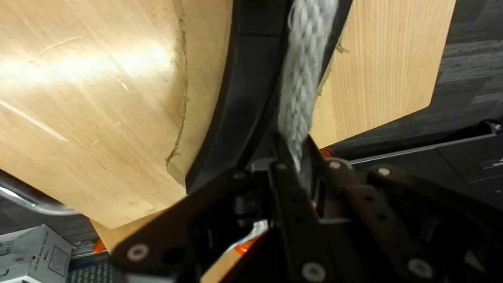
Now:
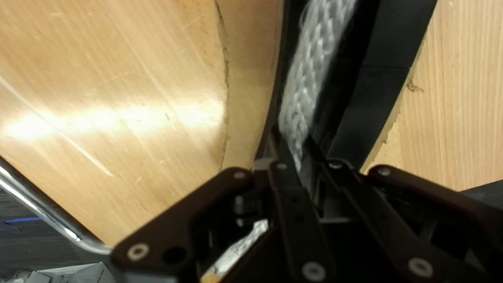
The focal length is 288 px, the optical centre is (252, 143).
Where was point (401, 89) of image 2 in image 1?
[332, 52]
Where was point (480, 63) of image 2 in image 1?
[393, 22]
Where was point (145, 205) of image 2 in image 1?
[104, 165]
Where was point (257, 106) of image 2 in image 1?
[213, 71]
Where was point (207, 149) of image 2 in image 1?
[163, 108]
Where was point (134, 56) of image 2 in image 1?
[79, 21]
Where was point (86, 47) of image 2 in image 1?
[22, 11]
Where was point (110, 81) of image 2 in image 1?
[54, 47]
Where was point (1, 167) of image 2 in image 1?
out of view
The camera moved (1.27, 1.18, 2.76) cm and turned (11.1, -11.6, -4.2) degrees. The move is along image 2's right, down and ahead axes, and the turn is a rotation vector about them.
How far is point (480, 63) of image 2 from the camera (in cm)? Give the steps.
In image 1: (393, 22)
Lens distortion: small
With the camera's turn undone = (393, 22) rotated by (-11.1, 11.6, 4.2) degrees = (470, 86)
Parallax in y = 86 - 63 = 23 px
Pixels from centre = 86 - 143 = -57 px
Depth = (focal length · move down - pixels from centre · move ahead) / parallax = (288 · 1.18 - (-57) · 2.76) / 23 = (339.84 - (-157.32)) / 23 = 497.16 / 23 = 21.6 cm
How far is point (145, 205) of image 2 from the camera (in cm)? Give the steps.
In image 1: (104, 165)
Lens distortion: small
With the camera's turn undone = (104, 165) rotated by (-11.1, 11.6, 4.2) degrees = (165, 210)
Parallax in x = 165 - 145 = 20 px
Pixels from centre = 165 - 252 = -87 px
Depth = (focal length · move right - pixels from centre · move ahead) / parallax = (288 · 1.27 - (-87) · 2.76) / 20 = (365.76 - (-240.12)) / 20 = 605.88 / 20 = 30.3 cm
